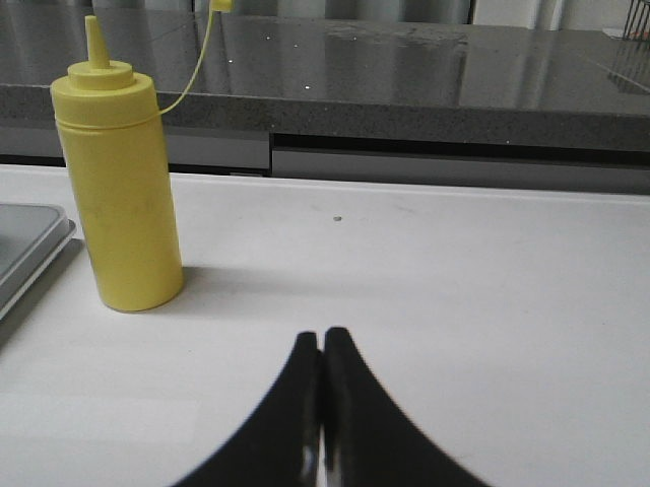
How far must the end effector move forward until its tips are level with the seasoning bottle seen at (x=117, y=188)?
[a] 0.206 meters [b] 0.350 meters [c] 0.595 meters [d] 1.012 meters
a
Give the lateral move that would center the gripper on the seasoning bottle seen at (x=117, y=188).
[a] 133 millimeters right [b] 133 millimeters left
b
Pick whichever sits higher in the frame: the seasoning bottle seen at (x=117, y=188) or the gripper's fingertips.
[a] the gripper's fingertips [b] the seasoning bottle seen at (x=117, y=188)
b
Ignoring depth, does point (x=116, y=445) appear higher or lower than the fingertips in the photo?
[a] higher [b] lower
b
